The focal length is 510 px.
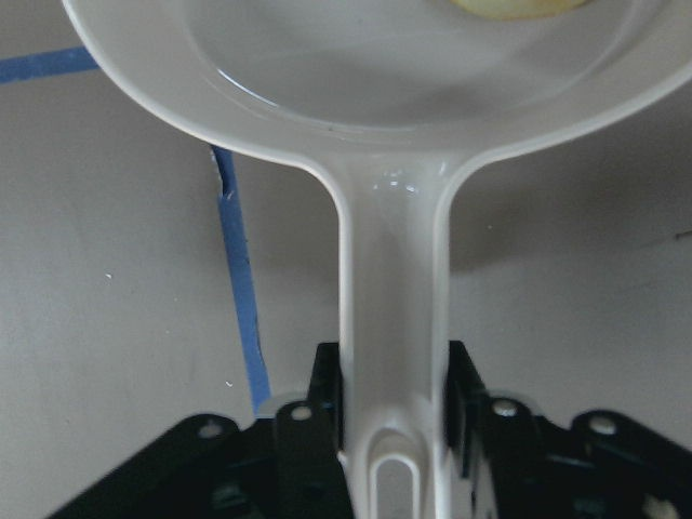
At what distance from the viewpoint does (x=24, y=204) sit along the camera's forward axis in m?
0.230

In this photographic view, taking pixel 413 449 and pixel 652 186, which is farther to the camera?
pixel 652 186

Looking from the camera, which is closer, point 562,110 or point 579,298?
point 562,110

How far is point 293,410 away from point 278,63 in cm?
13.3

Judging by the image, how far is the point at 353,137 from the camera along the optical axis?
6.79 inches

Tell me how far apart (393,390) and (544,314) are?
112mm

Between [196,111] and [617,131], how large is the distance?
169 mm

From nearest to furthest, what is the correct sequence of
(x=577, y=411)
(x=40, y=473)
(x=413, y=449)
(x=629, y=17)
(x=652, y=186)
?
(x=413, y=449), (x=629, y=17), (x=652, y=186), (x=577, y=411), (x=40, y=473)

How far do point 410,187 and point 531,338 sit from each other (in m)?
0.121

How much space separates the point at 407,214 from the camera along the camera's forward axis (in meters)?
0.146

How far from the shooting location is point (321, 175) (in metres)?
0.147

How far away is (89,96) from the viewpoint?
0.219 metres

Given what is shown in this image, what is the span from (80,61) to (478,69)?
0.546 ft

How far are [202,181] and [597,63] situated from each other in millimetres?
163

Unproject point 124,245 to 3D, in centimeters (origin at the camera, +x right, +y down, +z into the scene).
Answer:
(-10.5, -0.5, 23.2)

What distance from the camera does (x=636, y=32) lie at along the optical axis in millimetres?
167

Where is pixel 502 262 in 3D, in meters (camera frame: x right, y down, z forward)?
(0.065, 0.002, 0.225)

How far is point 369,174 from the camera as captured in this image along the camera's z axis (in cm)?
14.7

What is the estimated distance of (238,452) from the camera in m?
0.102

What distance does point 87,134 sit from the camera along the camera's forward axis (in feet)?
0.730

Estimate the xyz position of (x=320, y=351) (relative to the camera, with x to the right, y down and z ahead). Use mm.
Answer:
(-10, 28, 149)

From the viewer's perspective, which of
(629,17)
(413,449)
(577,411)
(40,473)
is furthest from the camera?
(40,473)

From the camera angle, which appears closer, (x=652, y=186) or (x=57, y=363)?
(x=652, y=186)
